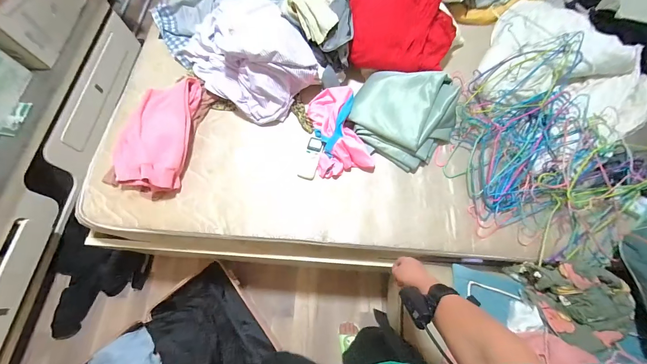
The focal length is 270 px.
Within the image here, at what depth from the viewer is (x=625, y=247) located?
80.8 centimetres

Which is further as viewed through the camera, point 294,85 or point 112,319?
point 112,319

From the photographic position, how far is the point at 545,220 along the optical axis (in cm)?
90.1

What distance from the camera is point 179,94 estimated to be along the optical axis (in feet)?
3.37

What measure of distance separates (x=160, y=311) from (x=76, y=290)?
436 mm

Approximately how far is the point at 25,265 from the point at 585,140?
2.19 metres

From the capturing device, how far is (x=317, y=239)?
875 mm

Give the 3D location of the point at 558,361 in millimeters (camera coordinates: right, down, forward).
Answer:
(585, 446, 675)

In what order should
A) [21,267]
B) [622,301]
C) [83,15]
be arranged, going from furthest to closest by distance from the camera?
[83,15] → [21,267] → [622,301]

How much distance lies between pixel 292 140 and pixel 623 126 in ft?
3.56

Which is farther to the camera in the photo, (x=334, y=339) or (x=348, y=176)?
(x=334, y=339)

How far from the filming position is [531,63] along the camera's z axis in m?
0.94

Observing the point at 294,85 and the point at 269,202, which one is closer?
the point at 269,202

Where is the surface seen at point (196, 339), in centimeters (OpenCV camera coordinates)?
(-53.0, 65.9, 113.3)

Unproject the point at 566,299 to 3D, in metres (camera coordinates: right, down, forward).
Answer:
(0.678, 0.327, 0.759)

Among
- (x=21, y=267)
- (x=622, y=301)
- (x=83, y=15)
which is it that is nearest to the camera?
(x=622, y=301)

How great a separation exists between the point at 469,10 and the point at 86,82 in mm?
1881

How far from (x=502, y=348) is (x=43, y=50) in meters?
1.89

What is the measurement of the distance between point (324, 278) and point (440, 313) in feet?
2.90

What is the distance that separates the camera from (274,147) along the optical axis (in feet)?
3.25

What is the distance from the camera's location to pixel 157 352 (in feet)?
3.59

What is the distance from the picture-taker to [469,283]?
843mm

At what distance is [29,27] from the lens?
1.16 metres
